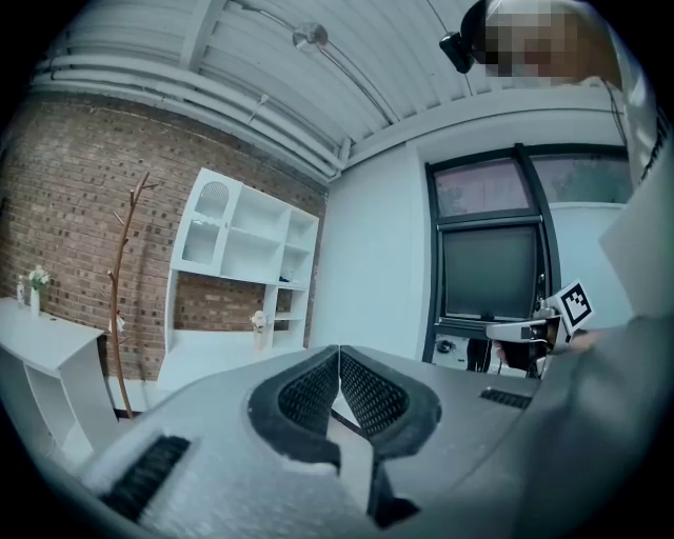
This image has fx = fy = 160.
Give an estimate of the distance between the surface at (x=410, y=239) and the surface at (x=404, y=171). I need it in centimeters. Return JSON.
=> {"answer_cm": 68}
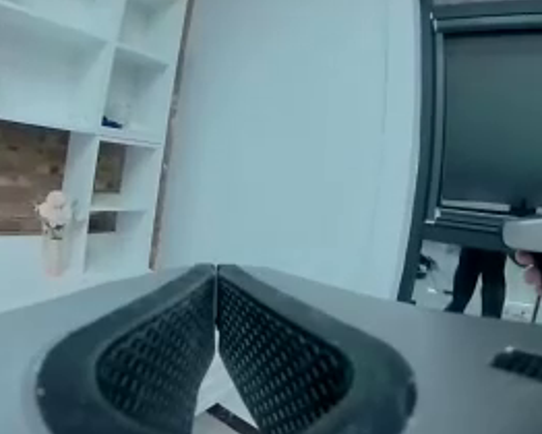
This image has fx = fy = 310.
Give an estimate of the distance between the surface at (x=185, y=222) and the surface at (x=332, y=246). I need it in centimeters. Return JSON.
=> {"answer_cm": 74}
